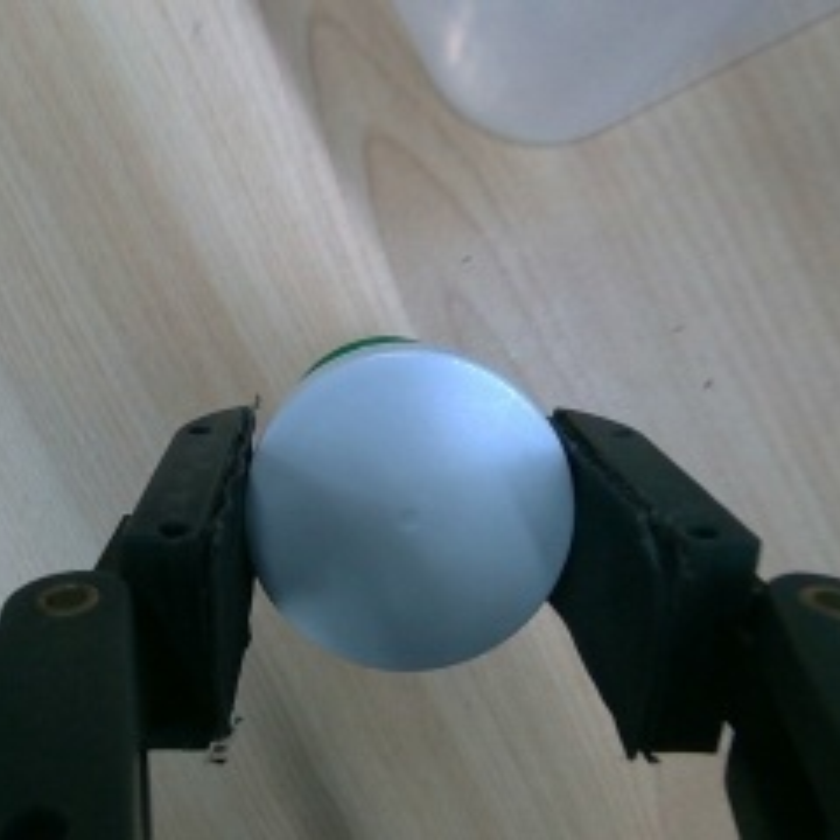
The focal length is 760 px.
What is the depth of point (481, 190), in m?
0.17
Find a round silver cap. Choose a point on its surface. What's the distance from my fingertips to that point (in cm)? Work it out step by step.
Where the fingertips would meet: pixel (394, 463), depth ≈ 11.2 cm
Round silver cap: pixel (411, 509), depth ≈ 8.4 cm
Ahead = object depth − fingertip depth = 8.4 − 11.2 = -2.8 cm
Right of the fingertips ≈ 0.0 cm
Down from the fingertips ≈ 0.3 cm
Straight-line distance = √(ahead² + right² + down²) = √((-2.8)² + 0.0² + 0.3²) = 2.8 cm
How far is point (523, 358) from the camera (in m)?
0.17
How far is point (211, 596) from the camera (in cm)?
7.3
